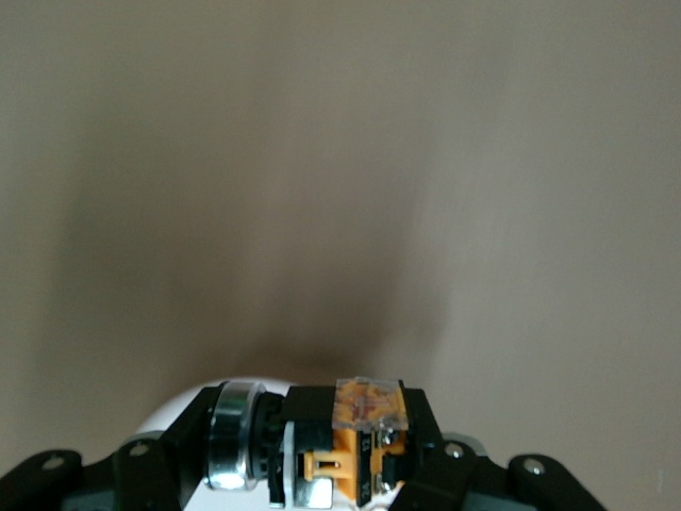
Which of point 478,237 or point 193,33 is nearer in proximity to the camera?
point 478,237

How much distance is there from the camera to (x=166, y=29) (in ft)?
0.876

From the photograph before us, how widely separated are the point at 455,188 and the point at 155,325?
20.6cm

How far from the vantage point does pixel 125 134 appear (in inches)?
10.58

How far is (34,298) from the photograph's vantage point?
0.274 meters

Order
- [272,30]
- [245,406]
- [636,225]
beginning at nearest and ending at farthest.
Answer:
[245,406], [636,225], [272,30]

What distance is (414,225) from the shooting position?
0.246m

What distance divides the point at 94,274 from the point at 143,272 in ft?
0.114

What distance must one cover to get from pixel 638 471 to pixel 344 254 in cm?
20.5

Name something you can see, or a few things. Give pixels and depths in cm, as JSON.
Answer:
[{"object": "orange switch", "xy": [346, 448], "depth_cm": 12.1}]

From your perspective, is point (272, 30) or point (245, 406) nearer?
point (245, 406)

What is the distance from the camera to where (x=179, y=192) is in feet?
0.864

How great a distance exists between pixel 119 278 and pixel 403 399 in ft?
0.700

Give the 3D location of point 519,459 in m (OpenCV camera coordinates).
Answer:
(0.046, 0.053, 0.106)

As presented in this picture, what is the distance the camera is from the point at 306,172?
10.00 inches

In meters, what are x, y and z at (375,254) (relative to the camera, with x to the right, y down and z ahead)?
(0.019, -0.001, 0.248)

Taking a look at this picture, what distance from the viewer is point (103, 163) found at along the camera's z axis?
10.64 inches

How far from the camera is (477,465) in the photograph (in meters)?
0.108
